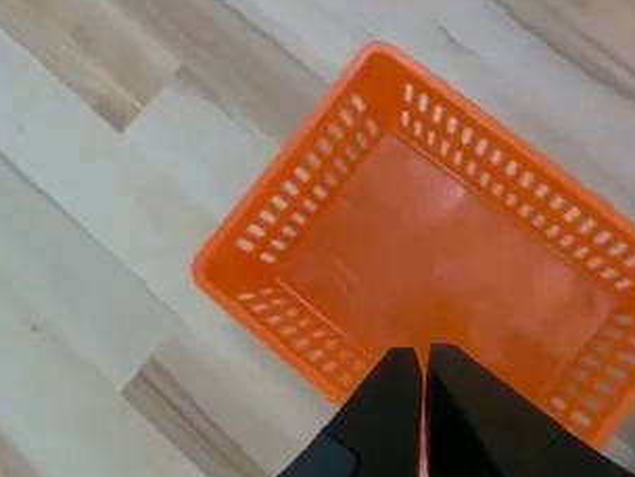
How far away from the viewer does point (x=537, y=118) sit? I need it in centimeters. It's 29.7 cm away.
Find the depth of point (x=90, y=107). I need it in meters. 0.331 m from the camera.
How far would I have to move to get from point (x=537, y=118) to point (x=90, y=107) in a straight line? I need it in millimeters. Estimated: 208 mm.
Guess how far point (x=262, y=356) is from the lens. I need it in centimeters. I'd say 30.5 cm.
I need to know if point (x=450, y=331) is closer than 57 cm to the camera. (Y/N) Y
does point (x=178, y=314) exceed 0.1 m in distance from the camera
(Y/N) Y
